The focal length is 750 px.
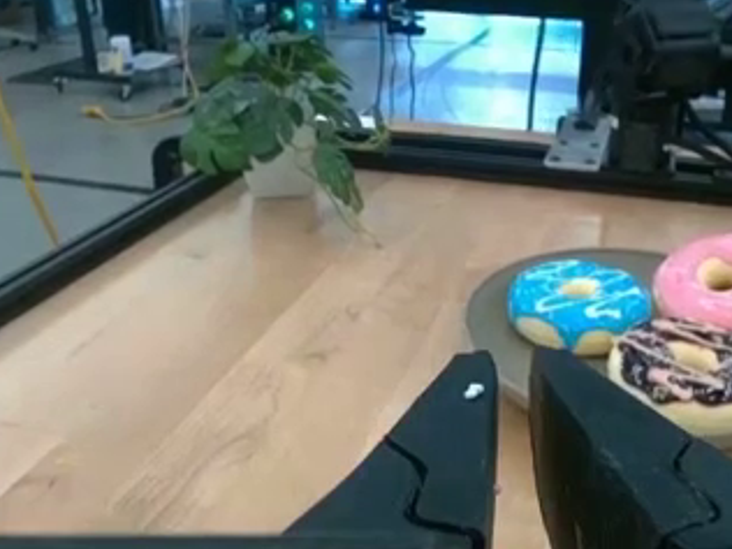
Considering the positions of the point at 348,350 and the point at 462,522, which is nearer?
the point at 462,522

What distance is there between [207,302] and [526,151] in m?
0.37

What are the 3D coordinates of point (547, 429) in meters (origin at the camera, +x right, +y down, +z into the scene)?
(0.022, 0.019, 0.091)

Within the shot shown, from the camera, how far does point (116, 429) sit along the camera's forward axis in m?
0.40

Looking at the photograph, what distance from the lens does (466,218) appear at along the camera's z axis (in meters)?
0.63

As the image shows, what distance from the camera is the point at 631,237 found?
1.909 ft

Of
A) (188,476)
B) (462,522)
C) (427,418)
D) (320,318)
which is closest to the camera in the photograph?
(462,522)

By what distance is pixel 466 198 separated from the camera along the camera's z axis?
0.67m

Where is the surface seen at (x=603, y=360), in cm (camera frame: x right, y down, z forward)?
(13.7, 4.9, 42.5)

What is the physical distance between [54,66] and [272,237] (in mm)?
4274

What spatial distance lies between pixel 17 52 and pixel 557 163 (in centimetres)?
484.9

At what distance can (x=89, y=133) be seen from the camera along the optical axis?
3.72m

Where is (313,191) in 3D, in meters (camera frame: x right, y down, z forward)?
(-0.045, -0.074, 0.671)

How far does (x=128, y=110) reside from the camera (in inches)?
151.82

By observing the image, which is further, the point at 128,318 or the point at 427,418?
the point at 128,318

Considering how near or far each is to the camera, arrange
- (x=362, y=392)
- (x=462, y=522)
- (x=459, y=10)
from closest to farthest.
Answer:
(x=462, y=522) → (x=362, y=392) → (x=459, y=10)

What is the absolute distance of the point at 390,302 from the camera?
506 mm

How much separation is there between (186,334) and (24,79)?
4630 mm

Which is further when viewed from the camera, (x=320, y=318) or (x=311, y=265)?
(x=311, y=265)

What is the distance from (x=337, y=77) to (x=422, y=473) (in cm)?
63.8

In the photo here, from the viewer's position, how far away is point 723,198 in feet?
2.08

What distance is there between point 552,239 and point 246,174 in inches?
10.60

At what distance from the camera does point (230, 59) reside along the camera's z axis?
0.65m
